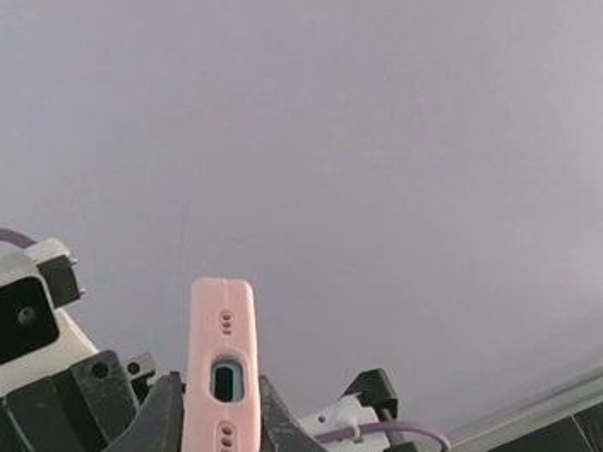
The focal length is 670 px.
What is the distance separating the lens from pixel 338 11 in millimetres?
773

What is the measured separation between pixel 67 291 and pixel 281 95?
0.516 meters

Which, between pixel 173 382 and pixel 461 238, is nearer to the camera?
pixel 173 382

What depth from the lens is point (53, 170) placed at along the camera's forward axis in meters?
0.754

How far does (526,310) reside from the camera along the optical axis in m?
0.900

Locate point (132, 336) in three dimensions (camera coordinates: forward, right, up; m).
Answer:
(0.815, -0.211, -0.138)

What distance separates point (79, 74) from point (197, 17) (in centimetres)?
14.3

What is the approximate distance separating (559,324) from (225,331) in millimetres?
876

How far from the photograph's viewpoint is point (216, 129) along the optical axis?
2.550 ft

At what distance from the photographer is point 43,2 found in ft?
2.347

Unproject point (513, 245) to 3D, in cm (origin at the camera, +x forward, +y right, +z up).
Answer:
(87.6, 26.3, -2.7)

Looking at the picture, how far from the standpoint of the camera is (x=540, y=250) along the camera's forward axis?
883 millimetres

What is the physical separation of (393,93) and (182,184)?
263 millimetres

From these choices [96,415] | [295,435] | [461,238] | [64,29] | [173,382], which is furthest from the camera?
[461,238]

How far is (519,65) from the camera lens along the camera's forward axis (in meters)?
0.824

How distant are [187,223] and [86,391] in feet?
1.741

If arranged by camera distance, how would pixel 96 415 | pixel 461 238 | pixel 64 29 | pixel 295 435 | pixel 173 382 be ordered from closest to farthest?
pixel 295 435 < pixel 173 382 < pixel 96 415 < pixel 64 29 < pixel 461 238

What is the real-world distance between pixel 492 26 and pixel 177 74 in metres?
0.358

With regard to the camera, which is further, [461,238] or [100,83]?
[461,238]

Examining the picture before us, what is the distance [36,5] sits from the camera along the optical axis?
71.5cm

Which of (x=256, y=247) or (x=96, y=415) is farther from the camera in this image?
(x=256, y=247)

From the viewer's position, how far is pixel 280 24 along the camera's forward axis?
764mm

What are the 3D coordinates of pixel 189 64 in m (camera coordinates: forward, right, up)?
(0.756, -0.125, 0.178)
